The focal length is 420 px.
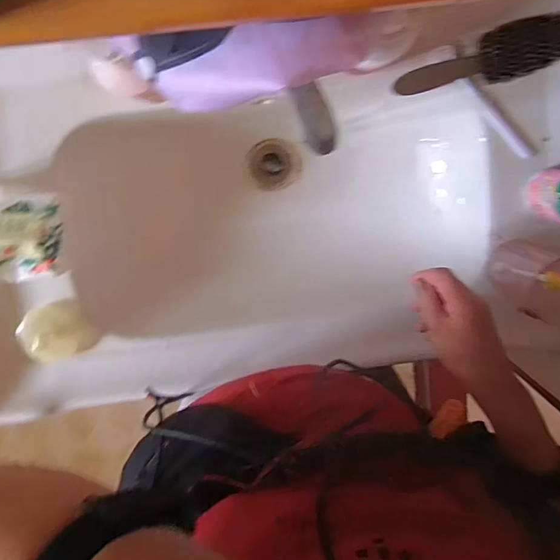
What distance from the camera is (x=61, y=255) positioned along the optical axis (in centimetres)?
52.6

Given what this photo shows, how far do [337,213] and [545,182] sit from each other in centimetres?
26.4

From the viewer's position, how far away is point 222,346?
0.58 meters

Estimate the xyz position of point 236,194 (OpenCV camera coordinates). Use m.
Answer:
(-0.067, -0.137, 0.634)

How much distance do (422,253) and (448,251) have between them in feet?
0.11

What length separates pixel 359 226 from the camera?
0.61 meters

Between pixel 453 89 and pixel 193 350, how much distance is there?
1.550 feet

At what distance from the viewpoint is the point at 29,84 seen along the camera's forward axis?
1.497 feet

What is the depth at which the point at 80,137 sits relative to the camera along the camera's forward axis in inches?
21.29

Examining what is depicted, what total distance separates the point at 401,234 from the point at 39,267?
46.4cm

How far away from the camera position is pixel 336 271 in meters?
0.62

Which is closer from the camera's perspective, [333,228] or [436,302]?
[436,302]

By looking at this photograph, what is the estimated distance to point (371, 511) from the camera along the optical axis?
1.070 feet

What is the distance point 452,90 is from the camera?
0.49 meters

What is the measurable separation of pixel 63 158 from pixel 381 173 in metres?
0.43

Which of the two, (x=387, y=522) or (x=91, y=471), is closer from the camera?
(x=387, y=522)

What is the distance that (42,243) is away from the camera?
0.45 metres

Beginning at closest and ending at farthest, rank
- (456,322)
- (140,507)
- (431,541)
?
1. (140,507)
2. (431,541)
3. (456,322)

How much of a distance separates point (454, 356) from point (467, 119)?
0.29m

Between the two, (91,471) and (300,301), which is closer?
(91,471)

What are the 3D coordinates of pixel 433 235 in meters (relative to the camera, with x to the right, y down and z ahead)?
(0.216, -0.067, 0.582)

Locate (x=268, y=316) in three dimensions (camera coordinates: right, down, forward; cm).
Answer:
(-1.6, 4.6, 60.9)

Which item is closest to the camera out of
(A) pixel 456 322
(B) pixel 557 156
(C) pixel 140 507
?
(C) pixel 140 507
